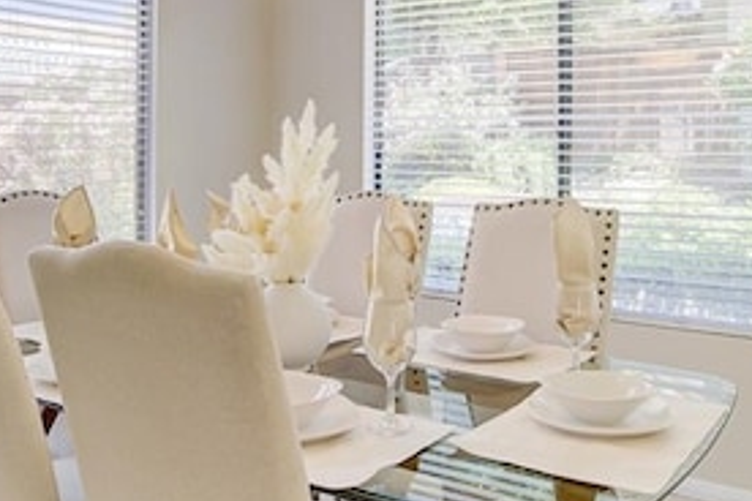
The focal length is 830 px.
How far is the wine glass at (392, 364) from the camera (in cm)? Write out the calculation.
Opposite edges: (399, 297), (381, 433)
Physical size: about 27.1 cm
Size in the image = sqrt((399 - 381)^2 + (433 - 297)^2) = 137 px
Depth = focal length * physical size / size in the image = 830 * 27.1 / 137 = 164.2 cm
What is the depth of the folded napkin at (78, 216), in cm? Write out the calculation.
Opposite edges: (75, 185), (75, 248)
Physical size: about 14.9 cm
Size in the image = 248 - 185 = 63 px
Depth = focal length * physical size / size in the image = 830 * 14.9 / 63 = 196.3 cm
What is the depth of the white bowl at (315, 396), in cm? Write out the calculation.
Opposite edges: (285, 388), (341, 388)
Physical size: about 10.7 cm
Size in the image = 341 - 285 = 56 px
Depth = focal length * physical size / size in the image = 830 * 10.7 / 56 = 158.6 cm
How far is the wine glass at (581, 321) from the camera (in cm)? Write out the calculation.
Opposite edges: (579, 285), (579, 368)
Physical size: about 17.7 cm
Size in the image = 368 - 285 = 83 px
Depth = focal length * physical size / size in the image = 830 * 17.7 / 83 = 177.0 cm
